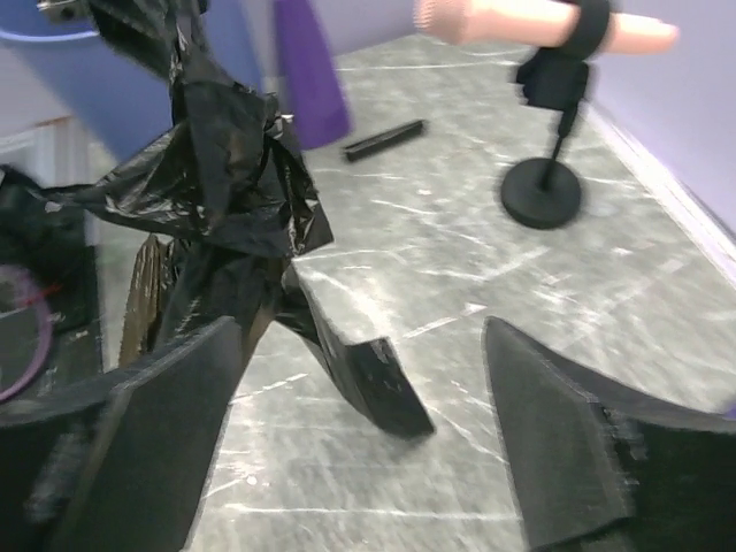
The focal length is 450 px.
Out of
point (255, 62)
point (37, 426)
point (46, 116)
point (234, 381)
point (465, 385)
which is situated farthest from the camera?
point (46, 116)

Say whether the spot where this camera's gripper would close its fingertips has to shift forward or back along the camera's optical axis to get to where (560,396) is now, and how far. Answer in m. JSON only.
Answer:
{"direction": "back", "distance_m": 0.062}

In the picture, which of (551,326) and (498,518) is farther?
(551,326)

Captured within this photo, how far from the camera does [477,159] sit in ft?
2.058

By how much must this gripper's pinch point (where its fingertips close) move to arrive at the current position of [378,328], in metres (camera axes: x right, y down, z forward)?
(0.008, 0.044, 0.365)

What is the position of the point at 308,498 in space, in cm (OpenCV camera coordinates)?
(-6.5, 21.7, 43.4)

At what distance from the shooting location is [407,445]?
0.451 m

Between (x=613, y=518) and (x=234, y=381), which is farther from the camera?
(x=234, y=381)

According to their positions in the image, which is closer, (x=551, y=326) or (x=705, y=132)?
(x=551, y=326)

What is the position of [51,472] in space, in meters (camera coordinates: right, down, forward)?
(-0.047, 0.029, 0.065)

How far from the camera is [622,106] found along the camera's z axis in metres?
0.645

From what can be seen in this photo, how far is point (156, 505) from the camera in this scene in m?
0.094

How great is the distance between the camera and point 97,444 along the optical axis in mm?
75

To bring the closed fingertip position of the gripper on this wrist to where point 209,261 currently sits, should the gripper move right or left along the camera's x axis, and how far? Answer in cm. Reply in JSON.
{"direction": "left", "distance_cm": 6.1}

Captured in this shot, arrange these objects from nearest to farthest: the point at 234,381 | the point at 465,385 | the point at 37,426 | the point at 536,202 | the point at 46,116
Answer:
the point at 37,426 < the point at 234,381 < the point at 465,385 < the point at 536,202 < the point at 46,116

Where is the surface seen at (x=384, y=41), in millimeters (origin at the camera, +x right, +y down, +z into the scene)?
(15, -420, 815)

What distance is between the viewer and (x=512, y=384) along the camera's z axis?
0.391 ft

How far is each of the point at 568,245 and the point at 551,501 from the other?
50.6 cm

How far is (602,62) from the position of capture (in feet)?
2.146

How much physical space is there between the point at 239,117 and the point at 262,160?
0.72 inches

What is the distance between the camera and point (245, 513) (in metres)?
0.431

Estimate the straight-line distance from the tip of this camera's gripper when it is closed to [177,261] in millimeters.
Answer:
88

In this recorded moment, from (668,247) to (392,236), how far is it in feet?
1.097

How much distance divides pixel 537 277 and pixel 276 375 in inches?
12.60

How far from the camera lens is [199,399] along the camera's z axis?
0.381 feet

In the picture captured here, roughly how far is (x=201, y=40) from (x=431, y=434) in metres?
0.392
